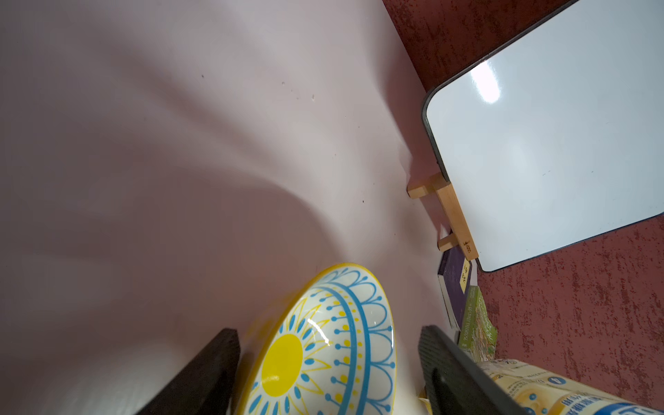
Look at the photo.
<question>How far would I have to move to get from the spot at pixel [543, 397] to the spot at pixel [110, 303] in a straight line (centimetres)? Answer in a sentence.</question>
<answer>The segment joining the spot at pixel [543, 397] and the spot at pixel [110, 303] has a length of 29.8 cm.</answer>
<question>In this photo, does the spot at pixel [215, 320] lie less than 20 cm from the point the shot was taken from?</question>
<answer>yes</answer>
<question>How far away does the spot at pixel [327, 130] sit from the point where this was shot (centimetres)? Answer in a sentence.</question>
<answer>The scene depth at the spot at pixel [327, 130] is 20.3 cm.</answer>
<question>If I'm looking through this camera, how far away is the spot at pixel [544, 223] (centimetres)? Answer in a sentence.</question>
<answer>Seen from the camera, the spot at pixel [544, 223] lies at a depth of 38.5 cm.</answer>
<question>Distance of the spot at pixel [257, 106] from the lens (centimetres)? Answer in a sentence.</question>
<answer>The depth of the spot at pixel [257, 106] is 15.0 cm.</answer>
